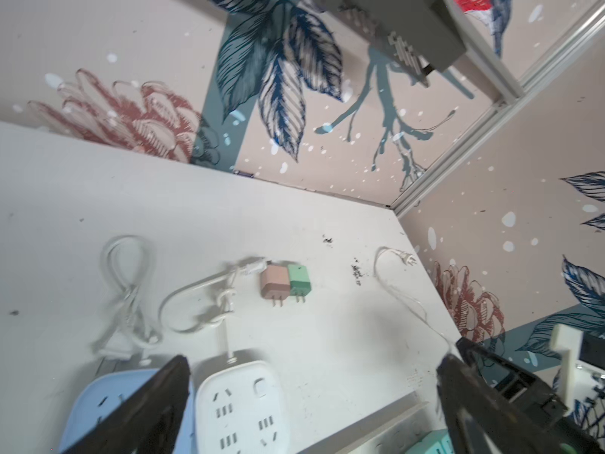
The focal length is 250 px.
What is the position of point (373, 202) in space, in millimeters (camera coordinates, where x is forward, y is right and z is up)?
(831, 235, 75)

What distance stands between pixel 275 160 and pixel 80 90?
1.106ft

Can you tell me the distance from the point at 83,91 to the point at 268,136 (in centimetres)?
29.4

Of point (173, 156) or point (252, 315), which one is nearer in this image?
point (252, 315)

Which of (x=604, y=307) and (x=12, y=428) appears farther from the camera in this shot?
(x=604, y=307)

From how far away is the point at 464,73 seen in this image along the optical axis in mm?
543

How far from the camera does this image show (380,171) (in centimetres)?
72.6

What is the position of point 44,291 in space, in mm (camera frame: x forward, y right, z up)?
(284, -274, -64)

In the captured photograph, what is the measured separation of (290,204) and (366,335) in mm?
297

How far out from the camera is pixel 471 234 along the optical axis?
26.44 inches

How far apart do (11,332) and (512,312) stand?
845 mm

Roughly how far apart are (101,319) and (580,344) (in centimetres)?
54.1

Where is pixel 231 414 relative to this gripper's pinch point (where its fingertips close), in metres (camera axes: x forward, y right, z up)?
(0.181, -0.078, -0.136)

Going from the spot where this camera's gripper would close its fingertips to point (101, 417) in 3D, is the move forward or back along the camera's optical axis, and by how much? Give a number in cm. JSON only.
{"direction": "forward", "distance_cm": 13.5}

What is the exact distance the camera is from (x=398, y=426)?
365 millimetres

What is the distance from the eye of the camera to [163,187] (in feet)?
1.419

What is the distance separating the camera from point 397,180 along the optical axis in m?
0.776

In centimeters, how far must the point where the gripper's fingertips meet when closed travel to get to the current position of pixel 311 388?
31.7

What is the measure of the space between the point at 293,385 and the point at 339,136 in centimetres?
47.8

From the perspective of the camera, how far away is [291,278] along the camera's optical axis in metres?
0.427

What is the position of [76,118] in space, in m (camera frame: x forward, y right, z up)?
(0.408, -0.352, 0.158)

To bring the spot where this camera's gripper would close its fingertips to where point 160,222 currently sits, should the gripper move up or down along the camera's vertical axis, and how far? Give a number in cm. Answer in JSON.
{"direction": "up", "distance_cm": 5.6}

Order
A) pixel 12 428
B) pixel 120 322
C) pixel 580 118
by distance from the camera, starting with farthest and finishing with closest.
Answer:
1. pixel 580 118
2. pixel 120 322
3. pixel 12 428

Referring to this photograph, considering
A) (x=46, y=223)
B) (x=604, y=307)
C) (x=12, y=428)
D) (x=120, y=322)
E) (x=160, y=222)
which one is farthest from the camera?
(x=604, y=307)

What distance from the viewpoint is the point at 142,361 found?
0.275 meters

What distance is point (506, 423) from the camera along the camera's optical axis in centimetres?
6.3
